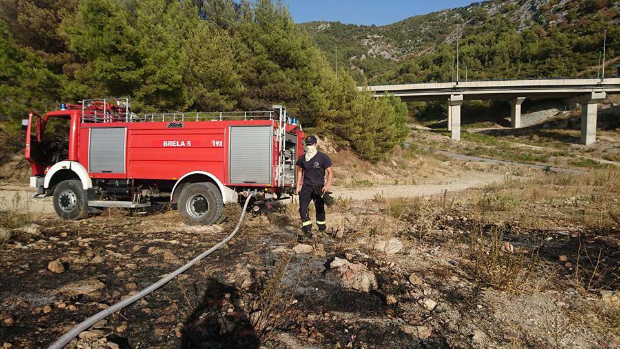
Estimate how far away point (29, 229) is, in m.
5.801
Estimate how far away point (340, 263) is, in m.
4.121
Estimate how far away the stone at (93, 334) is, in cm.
255.1
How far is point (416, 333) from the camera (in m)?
2.719
